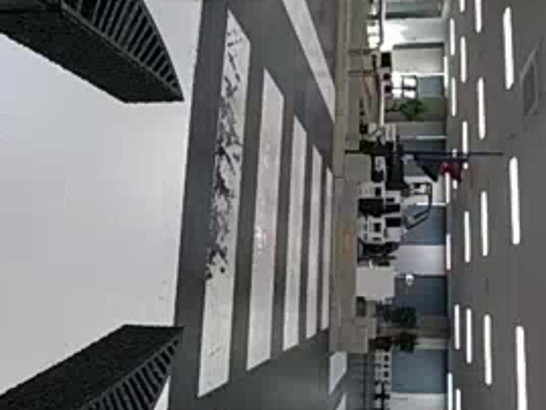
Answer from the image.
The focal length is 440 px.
Input: i need the depth for the spot at pixel column 457, row 301
Output: 11.75 m
Input: Which is the more faraway one, the spot at pixel column 197, row 283 or the spot at pixel column 346, row 183?
Output: the spot at pixel column 346, row 183
Input: Compute the depth of the spot at pixel column 390, row 366 in camera coordinates.
Output: 14.57 m
Input: Need to know how much deeper the spot at pixel column 333, row 199 is than the spot at pixel column 540, row 55.
Output: 1.90 m
Input: How far from the spot at pixel column 390, row 366 is the spot at pixel column 540, row 55?
Output: 12.19 m
Input: I'd like the distance from the camera to the spot at pixel column 388, row 325.
Output: 14.55 m
